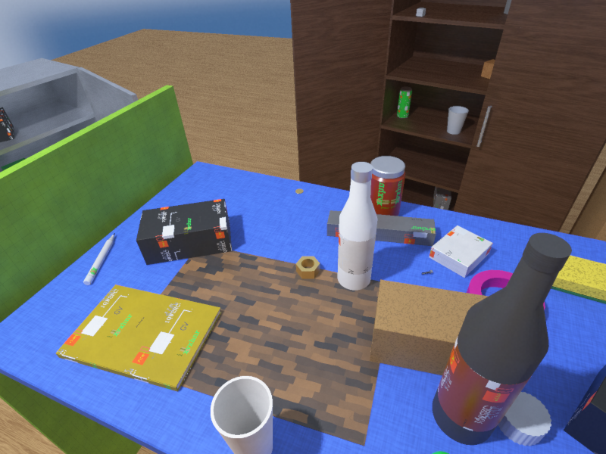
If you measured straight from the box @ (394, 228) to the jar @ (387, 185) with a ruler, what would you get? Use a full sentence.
The segment joining the box @ (394, 228) and the jar @ (387, 185) has a length of 8.8 centimetres.
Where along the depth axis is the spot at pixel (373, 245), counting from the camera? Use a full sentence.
Seen from the camera, the spot at pixel (373, 245) lies at a depth of 60.7 centimetres.
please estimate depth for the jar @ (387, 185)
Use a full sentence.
The z-distance from the camera to the jar @ (387, 185) is 73.9 centimetres.
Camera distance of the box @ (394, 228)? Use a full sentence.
By my estimate, the box @ (394, 228) is 73.1 centimetres from the camera.
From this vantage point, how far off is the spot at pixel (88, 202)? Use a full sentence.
Looking through the camera, the spot at pixel (88, 202) is about 77.3 centimetres away.
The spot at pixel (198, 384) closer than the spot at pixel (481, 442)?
No.
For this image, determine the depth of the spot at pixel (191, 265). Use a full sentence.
Measured from the camera, the spot at pixel (191, 265) is 72.2 centimetres away.
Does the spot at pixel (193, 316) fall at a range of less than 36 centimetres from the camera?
No.
